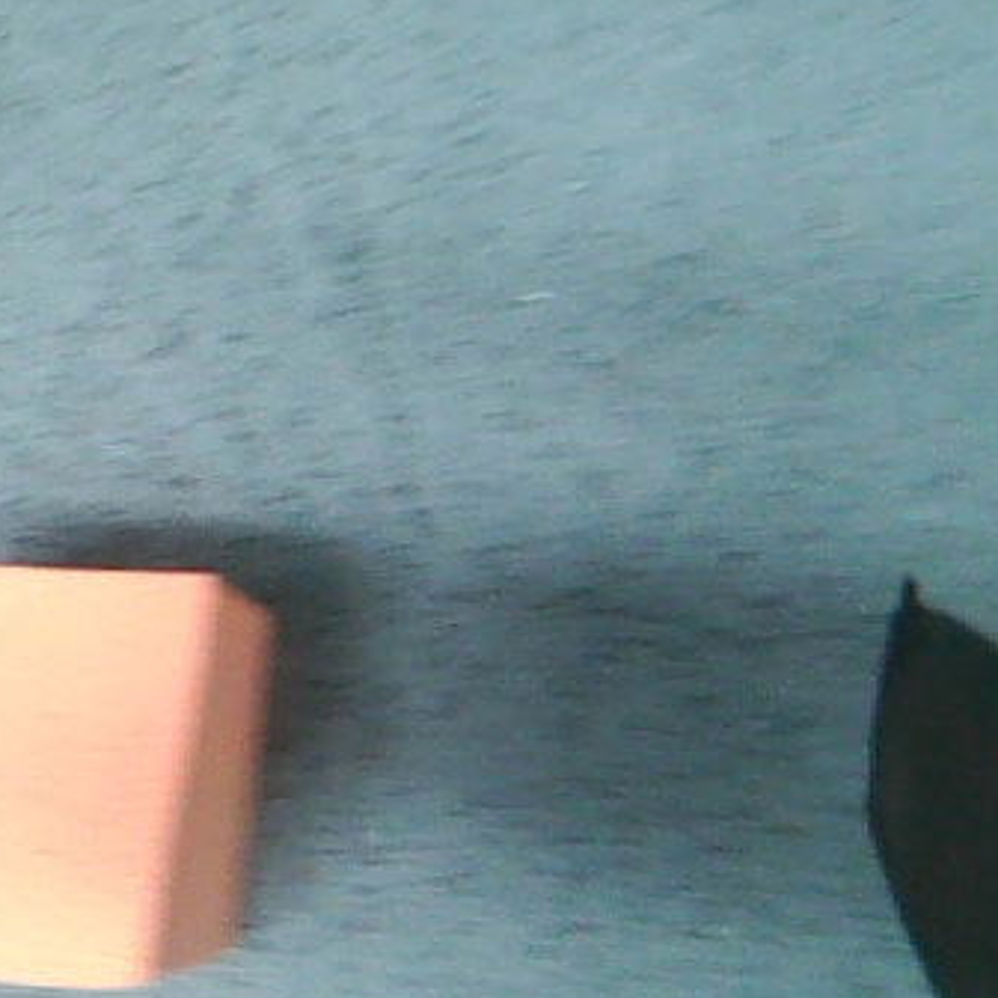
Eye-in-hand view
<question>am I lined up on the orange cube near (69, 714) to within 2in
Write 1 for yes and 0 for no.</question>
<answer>0</answer>
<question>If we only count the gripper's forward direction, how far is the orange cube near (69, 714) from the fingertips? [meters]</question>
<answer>0.088m.</answer>
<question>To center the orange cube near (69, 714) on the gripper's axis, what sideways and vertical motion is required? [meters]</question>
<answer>Left 0.046m, down 0.060m.</answer>
